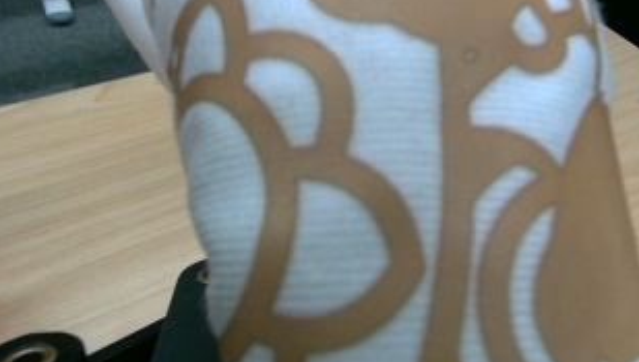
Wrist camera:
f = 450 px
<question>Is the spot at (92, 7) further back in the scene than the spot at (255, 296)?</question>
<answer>yes</answer>
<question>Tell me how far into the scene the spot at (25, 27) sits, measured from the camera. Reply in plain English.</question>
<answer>Its depth is about 1.43 metres.</answer>
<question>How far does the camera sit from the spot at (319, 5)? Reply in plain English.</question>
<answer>Maybe 0.05 metres.</answer>
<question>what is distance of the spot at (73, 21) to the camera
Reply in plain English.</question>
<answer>The camera is 1.46 metres from the spot at (73, 21).</answer>
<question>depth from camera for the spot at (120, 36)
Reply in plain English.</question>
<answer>1.44 metres.</answer>
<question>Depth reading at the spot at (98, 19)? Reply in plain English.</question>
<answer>Estimated at 1.48 metres.</answer>
